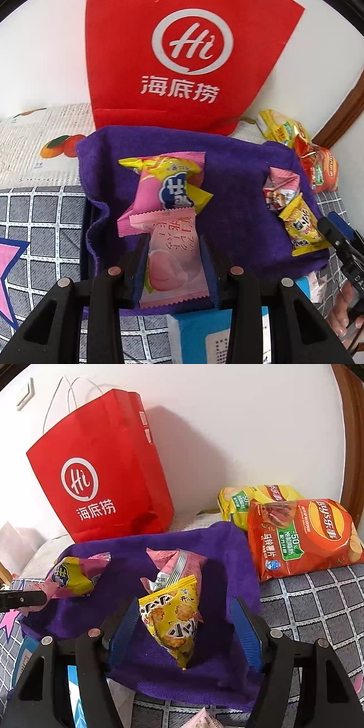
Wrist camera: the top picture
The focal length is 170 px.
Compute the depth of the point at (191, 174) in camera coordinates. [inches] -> 6.3 inches.
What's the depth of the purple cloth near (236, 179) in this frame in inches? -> 9.5 inches.
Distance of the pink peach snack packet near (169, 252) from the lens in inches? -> 3.8 inches.
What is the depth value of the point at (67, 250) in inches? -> 5.5 inches.
